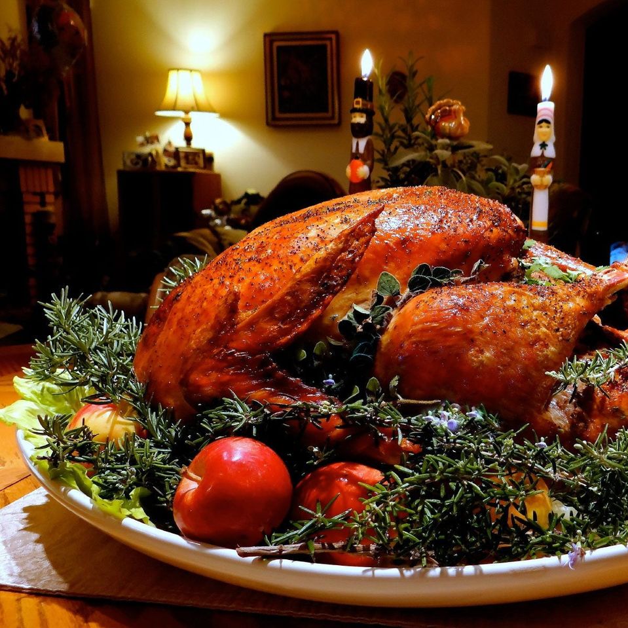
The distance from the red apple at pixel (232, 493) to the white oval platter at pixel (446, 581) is 5.1 inches.
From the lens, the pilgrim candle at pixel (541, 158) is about 36.3 inches away.
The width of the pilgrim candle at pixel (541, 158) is 1.0 inches.
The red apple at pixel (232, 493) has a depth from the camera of 20.6 inches.
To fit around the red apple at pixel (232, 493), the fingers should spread 2.7 inches.
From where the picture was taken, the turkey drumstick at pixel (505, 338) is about 24.8 inches away.
